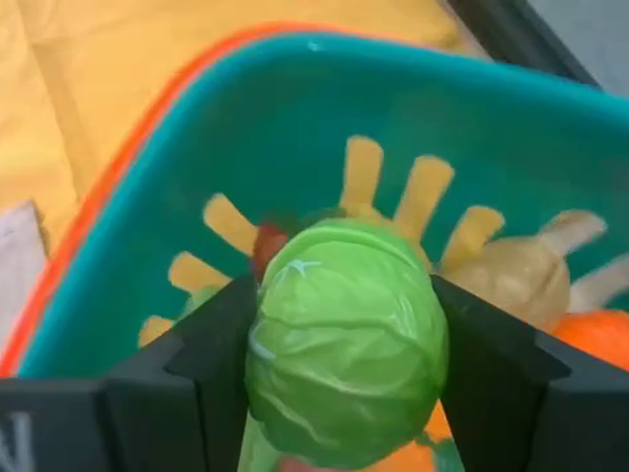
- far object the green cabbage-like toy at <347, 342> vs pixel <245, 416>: pixel <245, 416>
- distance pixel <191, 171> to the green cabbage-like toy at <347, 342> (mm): 90
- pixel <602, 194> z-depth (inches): 5.5
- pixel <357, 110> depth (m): 0.145
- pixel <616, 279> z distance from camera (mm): 164
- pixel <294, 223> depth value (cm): 18.9
